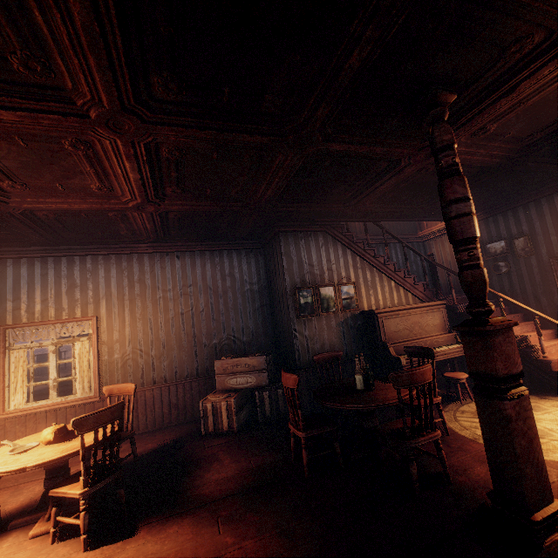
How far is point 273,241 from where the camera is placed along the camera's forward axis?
6469 mm

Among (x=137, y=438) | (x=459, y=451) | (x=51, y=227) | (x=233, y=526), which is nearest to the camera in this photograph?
(x=233, y=526)

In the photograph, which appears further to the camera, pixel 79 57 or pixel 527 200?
pixel 527 200

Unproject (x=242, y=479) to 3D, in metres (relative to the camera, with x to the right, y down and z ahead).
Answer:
(-0.45, 2.50, 3.48)

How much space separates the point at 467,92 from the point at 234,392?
552 cm

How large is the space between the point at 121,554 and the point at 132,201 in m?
4.13

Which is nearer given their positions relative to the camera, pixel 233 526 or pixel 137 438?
pixel 233 526

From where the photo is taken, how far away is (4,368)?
5137mm

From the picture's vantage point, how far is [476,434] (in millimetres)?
3828

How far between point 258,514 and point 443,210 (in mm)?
3541

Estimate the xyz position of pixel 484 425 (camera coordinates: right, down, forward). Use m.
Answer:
(1.79, 1.28, 2.44)

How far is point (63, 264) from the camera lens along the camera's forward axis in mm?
5766

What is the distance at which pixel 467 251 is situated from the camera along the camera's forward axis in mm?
2533

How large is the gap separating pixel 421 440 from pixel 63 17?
4.47m

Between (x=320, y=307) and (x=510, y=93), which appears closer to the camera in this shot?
(x=510, y=93)

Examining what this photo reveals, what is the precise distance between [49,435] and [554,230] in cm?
932

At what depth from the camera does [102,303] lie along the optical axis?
5.87 meters

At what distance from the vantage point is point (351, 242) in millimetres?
6516

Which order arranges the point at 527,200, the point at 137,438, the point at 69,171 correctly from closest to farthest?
the point at 69,171, the point at 137,438, the point at 527,200

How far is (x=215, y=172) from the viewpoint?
3.72 m

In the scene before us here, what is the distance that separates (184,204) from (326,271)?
328cm

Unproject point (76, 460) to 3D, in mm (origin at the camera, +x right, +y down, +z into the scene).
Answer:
(-3426, 3072, 4715)

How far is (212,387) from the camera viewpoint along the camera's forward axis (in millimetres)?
6238
